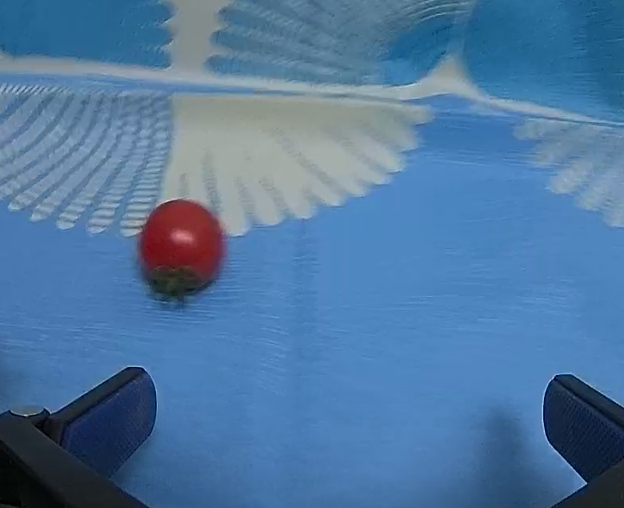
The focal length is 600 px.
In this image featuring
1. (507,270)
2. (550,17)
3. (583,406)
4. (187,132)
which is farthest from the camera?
(550,17)

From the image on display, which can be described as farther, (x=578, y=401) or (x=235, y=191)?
(x=235, y=191)

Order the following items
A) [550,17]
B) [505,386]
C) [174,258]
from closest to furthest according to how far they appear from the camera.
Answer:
1. [505,386]
2. [174,258]
3. [550,17]

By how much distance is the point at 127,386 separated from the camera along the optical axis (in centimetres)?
12.1

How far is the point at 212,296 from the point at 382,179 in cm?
10.0

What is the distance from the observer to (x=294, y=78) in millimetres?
337

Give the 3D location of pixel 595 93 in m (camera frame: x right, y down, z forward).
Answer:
(0.176, -0.100, 0.334)

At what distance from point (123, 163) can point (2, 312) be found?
0.10 metres

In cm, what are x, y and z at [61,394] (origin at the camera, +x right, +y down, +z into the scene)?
(-7.3, 4.1, 16.0)

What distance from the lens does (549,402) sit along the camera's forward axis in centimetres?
12.5

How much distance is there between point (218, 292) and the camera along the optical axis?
19.9cm

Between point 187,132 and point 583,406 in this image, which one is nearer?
point 583,406

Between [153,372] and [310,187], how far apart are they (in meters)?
0.11

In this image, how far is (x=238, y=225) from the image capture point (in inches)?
9.04

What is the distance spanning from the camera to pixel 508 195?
0.842 ft

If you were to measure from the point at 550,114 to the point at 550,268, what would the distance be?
5.92 inches

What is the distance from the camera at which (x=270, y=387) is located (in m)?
0.17

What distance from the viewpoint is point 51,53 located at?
32.9cm

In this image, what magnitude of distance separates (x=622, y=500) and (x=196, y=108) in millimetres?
282

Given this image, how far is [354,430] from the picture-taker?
159 millimetres

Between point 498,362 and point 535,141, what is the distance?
0.536 feet

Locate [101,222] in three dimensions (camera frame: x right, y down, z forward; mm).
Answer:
(-84, -12, 227)

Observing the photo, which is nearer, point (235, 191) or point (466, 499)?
point (466, 499)
